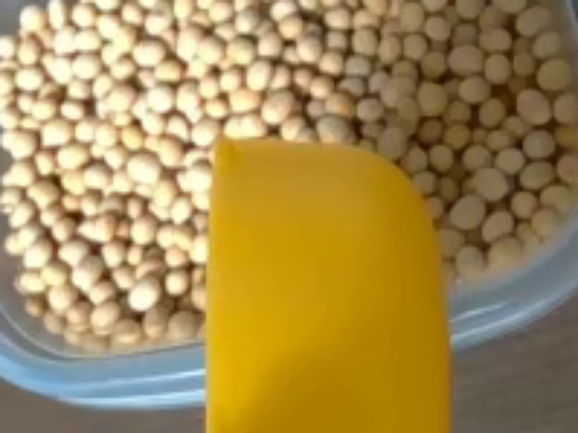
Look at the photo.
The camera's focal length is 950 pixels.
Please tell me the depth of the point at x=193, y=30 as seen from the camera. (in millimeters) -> roughly 229 mm
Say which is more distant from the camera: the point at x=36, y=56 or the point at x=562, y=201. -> the point at x=36, y=56
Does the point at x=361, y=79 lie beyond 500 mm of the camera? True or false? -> false
